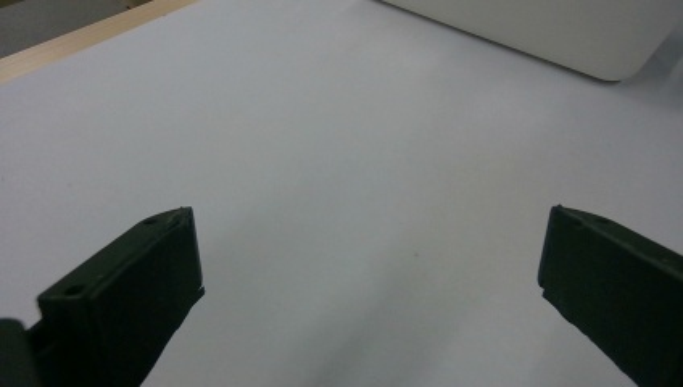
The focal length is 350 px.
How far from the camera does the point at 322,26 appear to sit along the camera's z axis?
1.131 feet

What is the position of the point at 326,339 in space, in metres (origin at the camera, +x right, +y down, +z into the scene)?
(-0.007, 0.068, 0.164)

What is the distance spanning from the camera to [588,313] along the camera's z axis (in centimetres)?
7.7

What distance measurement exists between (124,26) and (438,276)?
415 millimetres

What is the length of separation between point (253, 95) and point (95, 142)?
0.384 ft

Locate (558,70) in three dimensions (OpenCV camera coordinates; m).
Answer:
(0.180, -0.103, 0.289)

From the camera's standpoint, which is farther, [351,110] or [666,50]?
[666,50]

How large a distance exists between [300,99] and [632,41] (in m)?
0.24

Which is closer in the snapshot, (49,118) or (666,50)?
(49,118)

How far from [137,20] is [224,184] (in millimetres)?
294

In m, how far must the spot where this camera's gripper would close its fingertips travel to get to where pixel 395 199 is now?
0.10

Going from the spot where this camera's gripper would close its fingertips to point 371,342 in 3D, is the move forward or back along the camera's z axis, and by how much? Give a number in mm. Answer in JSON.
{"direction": "forward", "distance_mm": 49}

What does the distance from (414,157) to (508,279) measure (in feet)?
0.31

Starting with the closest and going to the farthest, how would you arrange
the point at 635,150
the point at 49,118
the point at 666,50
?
the point at 635,150, the point at 49,118, the point at 666,50

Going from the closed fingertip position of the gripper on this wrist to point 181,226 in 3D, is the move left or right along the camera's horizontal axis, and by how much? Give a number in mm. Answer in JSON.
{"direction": "left", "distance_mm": 45}

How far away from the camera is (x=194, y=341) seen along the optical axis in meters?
0.16

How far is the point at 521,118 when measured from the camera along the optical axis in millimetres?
255

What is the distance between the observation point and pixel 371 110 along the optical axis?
26.5 cm

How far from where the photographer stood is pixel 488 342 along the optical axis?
162mm

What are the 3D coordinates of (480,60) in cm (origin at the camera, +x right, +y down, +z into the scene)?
(12.1, -11.6, 30.3)

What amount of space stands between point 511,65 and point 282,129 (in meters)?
0.20

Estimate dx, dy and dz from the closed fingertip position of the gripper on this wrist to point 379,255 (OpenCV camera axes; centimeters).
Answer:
(1.1, 2.6, 7.7)

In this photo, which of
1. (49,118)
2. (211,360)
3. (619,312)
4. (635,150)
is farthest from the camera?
(49,118)

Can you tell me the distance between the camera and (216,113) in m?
0.27

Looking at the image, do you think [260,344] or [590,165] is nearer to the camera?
[260,344]

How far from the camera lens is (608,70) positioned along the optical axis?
0.859 ft

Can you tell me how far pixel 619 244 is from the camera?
0.07m
